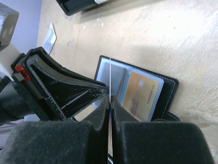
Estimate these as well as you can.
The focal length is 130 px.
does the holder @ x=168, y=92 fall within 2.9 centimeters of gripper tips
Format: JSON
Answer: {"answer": false}
